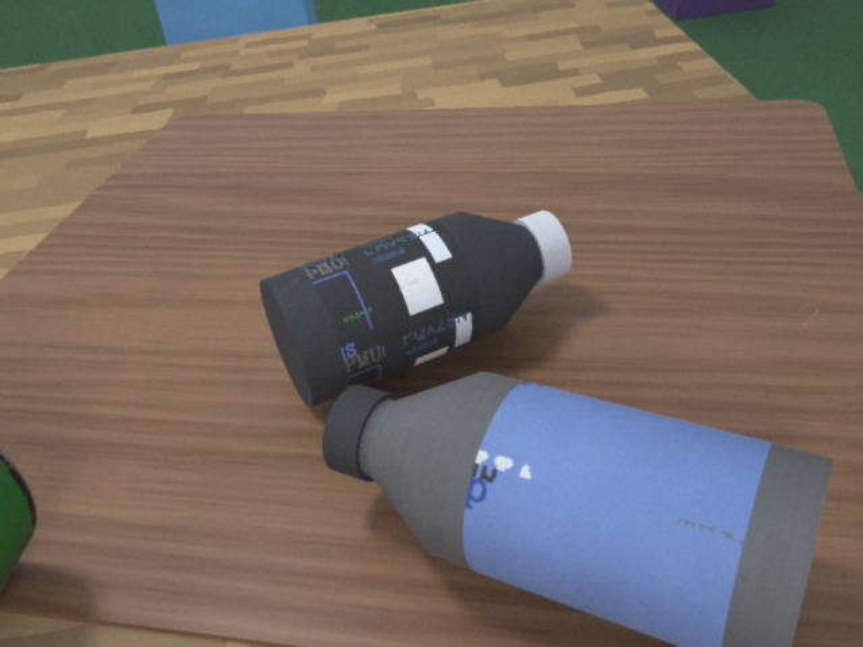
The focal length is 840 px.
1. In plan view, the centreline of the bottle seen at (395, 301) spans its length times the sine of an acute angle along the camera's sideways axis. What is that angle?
approx. 68 deg
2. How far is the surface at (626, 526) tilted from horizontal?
approx. 44 deg
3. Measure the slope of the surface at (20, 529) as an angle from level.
approx. 74 deg
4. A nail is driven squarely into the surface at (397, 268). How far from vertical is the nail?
approx. 27 deg
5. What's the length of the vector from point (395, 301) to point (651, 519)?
approx. 5.5 inches
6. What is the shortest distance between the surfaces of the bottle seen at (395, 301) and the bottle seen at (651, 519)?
approx. 1.0 inches
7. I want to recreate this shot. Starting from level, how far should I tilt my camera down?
approx. 36 deg
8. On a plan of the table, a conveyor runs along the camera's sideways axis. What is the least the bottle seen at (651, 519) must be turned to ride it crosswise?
approx. 57 deg
